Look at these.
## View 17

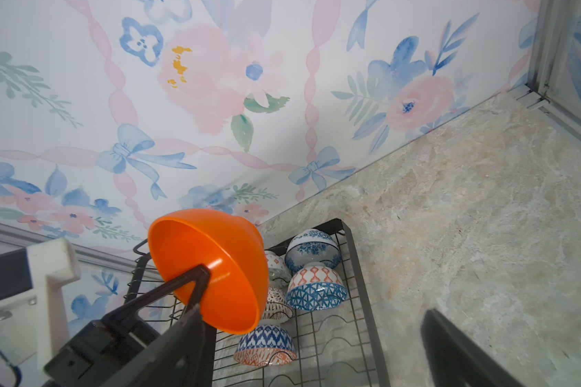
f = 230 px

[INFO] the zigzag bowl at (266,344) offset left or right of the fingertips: Left 0.08 metres.
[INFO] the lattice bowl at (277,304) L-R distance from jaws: Left 0.07 metres.
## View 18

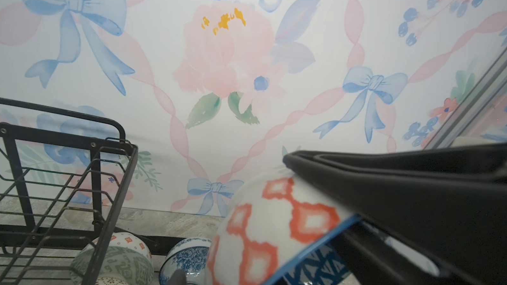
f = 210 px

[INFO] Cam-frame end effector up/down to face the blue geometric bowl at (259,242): Up.
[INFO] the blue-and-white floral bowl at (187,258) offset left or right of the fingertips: Left 0.07 metres.
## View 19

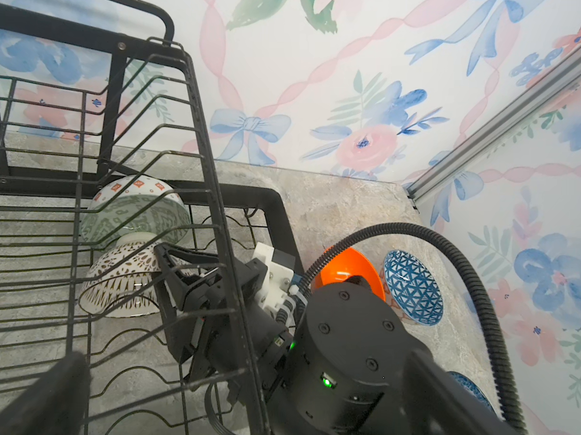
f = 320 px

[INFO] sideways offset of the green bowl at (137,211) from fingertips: Left 0.11 metres.
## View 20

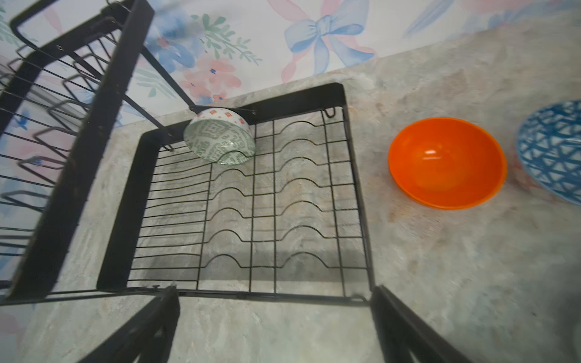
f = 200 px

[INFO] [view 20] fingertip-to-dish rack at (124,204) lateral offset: Left 0.27 metres.
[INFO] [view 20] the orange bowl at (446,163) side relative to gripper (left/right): Right.
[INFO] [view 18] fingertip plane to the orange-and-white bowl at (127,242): 0.17 metres.
